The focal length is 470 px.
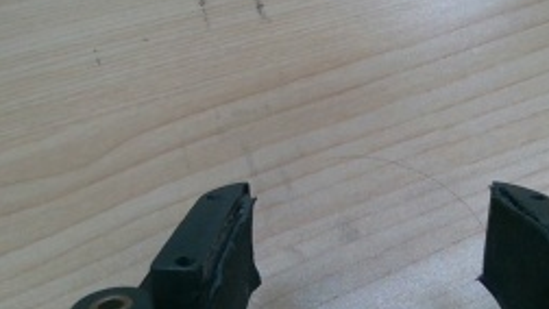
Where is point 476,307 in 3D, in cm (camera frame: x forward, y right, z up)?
(11.7, 5.3, -4.0)

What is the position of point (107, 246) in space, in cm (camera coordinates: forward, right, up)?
(14.1, -4.8, -2.7)

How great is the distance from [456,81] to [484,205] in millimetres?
48

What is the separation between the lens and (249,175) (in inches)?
5.85

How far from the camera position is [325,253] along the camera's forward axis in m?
0.13

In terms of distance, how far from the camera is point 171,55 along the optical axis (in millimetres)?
181

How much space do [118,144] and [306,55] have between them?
0.234ft

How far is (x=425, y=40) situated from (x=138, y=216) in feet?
0.38

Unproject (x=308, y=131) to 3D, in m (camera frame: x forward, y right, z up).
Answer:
(0.155, 0.011, 0.007)

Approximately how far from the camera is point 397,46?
0.17 meters

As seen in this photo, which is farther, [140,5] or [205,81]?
[140,5]

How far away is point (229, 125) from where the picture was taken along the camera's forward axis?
16.0 cm

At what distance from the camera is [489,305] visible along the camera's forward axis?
0.12 metres

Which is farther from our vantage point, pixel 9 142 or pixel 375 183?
pixel 9 142

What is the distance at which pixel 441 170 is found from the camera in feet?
0.46

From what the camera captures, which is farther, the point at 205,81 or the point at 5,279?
the point at 205,81

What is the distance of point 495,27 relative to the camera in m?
0.17

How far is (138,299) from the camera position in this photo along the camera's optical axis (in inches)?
2.70

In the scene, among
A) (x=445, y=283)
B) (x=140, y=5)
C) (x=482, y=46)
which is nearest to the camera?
(x=445, y=283)

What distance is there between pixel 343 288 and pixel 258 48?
0.10 metres

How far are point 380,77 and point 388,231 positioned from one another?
5.8cm

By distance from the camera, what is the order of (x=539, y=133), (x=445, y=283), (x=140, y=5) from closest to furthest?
(x=445, y=283) < (x=539, y=133) < (x=140, y=5)

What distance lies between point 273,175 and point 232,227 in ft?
0.20
